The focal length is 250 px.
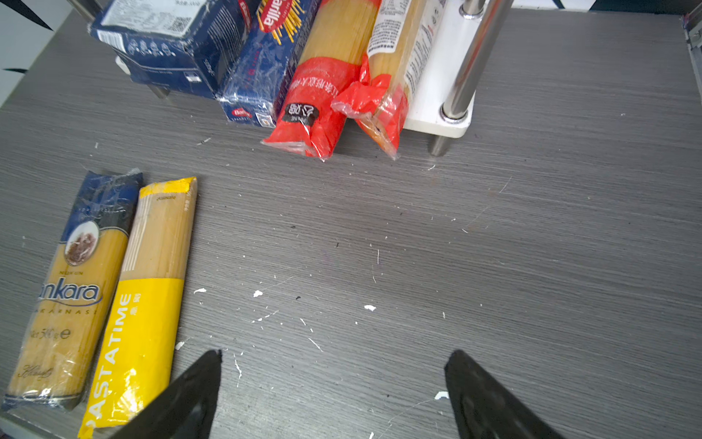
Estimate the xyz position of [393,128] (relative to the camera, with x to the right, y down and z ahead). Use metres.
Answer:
(0.057, -0.085, 0.240)

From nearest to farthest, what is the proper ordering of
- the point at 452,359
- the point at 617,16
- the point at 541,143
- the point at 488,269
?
the point at 452,359, the point at 488,269, the point at 541,143, the point at 617,16

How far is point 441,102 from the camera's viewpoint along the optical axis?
0.925 ft

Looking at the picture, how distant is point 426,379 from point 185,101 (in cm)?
51.1

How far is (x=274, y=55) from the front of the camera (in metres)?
0.277

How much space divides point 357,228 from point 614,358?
0.287 metres

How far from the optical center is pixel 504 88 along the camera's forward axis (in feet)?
1.174

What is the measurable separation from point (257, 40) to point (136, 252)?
27.9 cm

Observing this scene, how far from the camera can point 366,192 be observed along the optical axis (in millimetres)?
328

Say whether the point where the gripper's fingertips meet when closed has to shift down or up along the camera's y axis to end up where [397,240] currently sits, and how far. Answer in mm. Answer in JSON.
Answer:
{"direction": "up", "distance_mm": 28}

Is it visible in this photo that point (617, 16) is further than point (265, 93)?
Yes

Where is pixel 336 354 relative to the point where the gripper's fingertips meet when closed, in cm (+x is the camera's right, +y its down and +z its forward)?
(0.2, 8.7, 17.8)

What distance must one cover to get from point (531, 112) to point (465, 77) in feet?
0.630

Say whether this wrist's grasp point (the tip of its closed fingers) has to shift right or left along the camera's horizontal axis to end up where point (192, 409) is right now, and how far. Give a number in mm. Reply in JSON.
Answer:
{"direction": "left", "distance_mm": 42}

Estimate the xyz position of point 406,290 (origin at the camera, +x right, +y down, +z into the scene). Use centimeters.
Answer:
(8.1, 7.5, 28.5)

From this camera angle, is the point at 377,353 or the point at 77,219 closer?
the point at 377,353

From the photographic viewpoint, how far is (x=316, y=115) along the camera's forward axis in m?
0.246

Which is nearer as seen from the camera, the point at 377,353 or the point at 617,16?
the point at 377,353

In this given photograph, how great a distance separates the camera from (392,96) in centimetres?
23.1

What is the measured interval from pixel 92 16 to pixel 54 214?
10.47 inches

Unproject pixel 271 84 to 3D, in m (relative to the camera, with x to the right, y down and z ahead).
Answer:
(-0.070, -0.138, 0.265)

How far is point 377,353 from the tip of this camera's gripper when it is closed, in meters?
0.198

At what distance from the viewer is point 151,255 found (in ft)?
0.982

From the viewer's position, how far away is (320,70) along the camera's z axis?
0.259 m

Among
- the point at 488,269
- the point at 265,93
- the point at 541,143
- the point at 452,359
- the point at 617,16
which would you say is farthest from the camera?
the point at 617,16

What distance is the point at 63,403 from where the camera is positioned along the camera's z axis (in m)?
0.266

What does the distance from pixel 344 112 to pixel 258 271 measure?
203 mm
